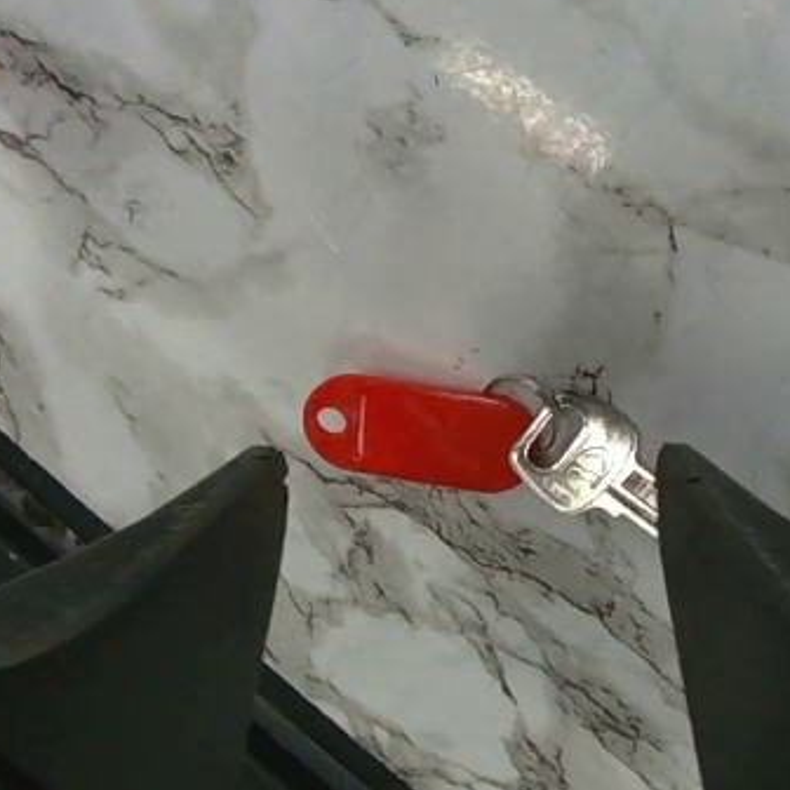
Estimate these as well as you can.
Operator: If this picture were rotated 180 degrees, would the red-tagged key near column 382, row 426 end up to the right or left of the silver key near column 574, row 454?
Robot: right
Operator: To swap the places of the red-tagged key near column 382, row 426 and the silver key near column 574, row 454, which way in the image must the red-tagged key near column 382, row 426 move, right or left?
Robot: right
